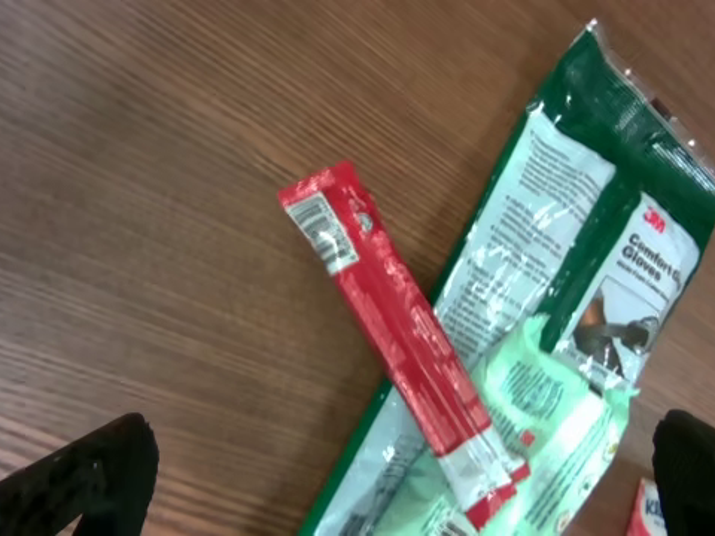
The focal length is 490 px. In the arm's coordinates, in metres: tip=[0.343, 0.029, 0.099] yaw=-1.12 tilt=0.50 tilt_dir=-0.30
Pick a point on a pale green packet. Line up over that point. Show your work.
Pale green packet: at (560, 423)
Where the gripper would land: (309, 324)
Offset right in the picture ≈ 0.099 m
Offset up in the picture ≈ -0.041 m
Picture right, in the arm's axes = (cos(yaw), sin(yaw)) = (cos(-1.12), sin(-1.12)) = (0.436, -0.900)
Picture up, in the arm's axes = (-sin(yaw), cos(yaw)) = (0.900, 0.436)
Move = offset right · picture right + offset up · picture up = 0.099 · (0.436, -0.900) + (-0.041) · (0.900, 0.436) = (0.006, -0.107) m
Target = tip + move = (0.343, 0.029) + (0.006, -0.107) = (0.349, -0.078) m
Length of the move = √(0.006² + (-0.107)²) = 0.107 m
Lined up to begin with (within 0.02 m)? 0.107 ≥ 0.02, so no
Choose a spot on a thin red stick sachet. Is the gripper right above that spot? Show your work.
Thin red stick sachet: at (328, 203)
Where the gripper would land: (309, 324)
Offset right in the picture ≈ 0.006 m
Offset up in the picture ≈ 0.049 m
Picture right, in the arm's axes = (cos(yaw), sin(yaw)) = (cos(-1.12), sin(-1.12)) = (0.436, -0.900)
Picture up, in the arm's axes = (-sin(yaw), cos(yaw)) = (0.900, 0.436)
Move = offset right · picture right + offset up · picture up = 0.006 · (0.436, -0.900) + 0.049 · (0.900, 0.436) = (0.047, 0.016) m
Target = tip + move = (0.343, 0.029) + (0.047, 0.016) = (0.390, 0.045) m
Length of the move = √(0.047² + 0.016²) = 0.050 m
Lined up (within 0.02 m)? 0.050 ≥ 0.02, so no
